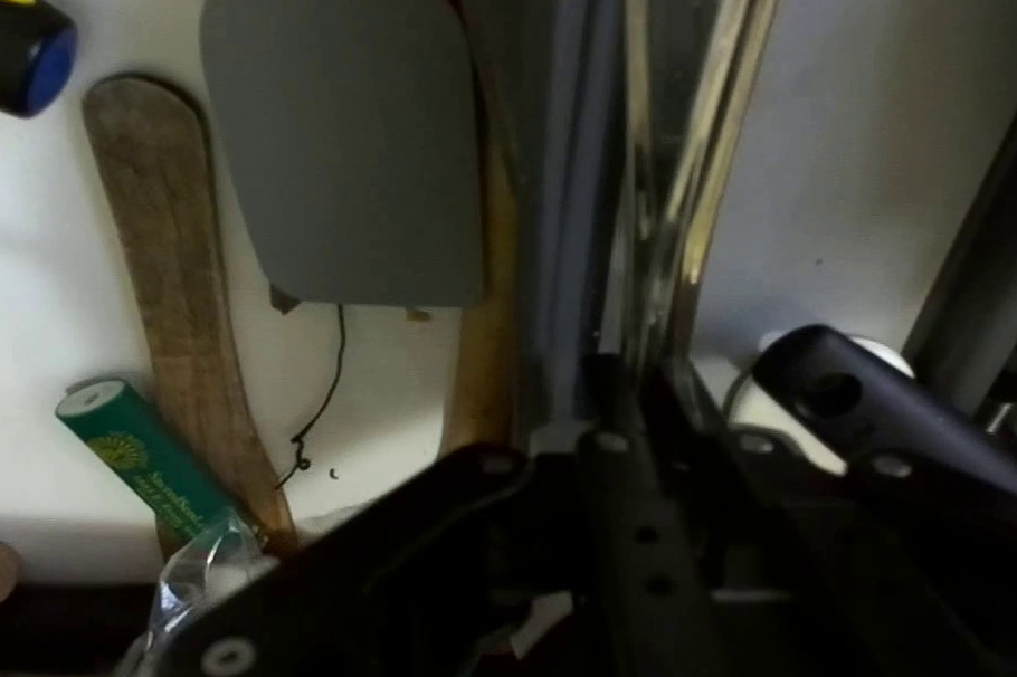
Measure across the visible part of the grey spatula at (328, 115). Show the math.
Physical size ≈ 5.7 cm
Edge pixels: (212, 123), (479, 105)
Size in pixels = √((479 − 212)² + (123 − 105)²) = 268 px
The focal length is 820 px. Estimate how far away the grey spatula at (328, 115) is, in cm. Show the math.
Depth = focal length × physical size ÷ size in pixels = 820 × 5.7 ÷ 268 = 17.4 cm
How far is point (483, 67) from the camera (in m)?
0.160
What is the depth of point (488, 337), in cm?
21.3
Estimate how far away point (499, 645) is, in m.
0.120
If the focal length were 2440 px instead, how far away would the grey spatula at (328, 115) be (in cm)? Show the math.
Depth = focal length × physical size ÷ size in pixels = 2440 × 5.7 ÷ 268 = 51.9 cm
